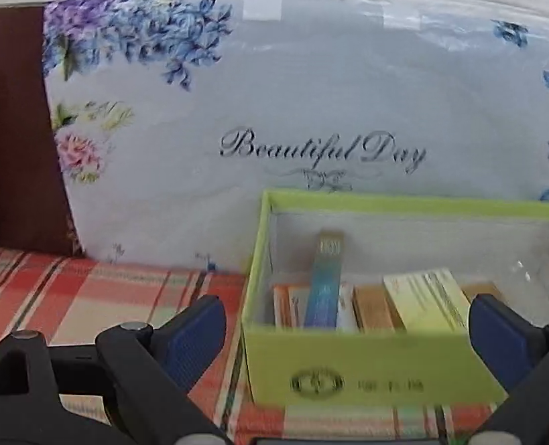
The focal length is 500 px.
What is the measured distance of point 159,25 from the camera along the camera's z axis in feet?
1.174

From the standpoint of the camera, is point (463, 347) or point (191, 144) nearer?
point (463, 347)

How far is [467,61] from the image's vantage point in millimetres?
354

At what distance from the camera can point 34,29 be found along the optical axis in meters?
0.368

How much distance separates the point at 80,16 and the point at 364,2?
0.754ft

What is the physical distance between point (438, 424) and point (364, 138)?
0.756ft

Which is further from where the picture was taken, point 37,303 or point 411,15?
point 37,303

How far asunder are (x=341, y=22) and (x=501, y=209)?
214mm

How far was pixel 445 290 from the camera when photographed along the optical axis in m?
0.411

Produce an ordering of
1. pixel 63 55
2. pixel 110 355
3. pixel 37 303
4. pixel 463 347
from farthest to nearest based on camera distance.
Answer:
pixel 37 303, pixel 63 55, pixel 463 347, pixel 110 355

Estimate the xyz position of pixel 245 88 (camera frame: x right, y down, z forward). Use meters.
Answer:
(-0.024, -0.104, 0.380)

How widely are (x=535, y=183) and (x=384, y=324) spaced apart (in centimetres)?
19.1

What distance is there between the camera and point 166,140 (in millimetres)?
409

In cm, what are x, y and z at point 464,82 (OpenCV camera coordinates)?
(14.9, -11.1, 36.3)

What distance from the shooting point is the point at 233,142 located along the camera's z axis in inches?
15.96

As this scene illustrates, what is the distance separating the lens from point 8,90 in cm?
39.8

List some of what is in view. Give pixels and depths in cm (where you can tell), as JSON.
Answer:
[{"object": "lime-green open box", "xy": [367, 381], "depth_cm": 31.6}, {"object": "clear plastic cup", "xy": [545, 270]}, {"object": "tall blue-green packet", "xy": [325, 288], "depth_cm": 36.8}]

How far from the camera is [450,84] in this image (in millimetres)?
365
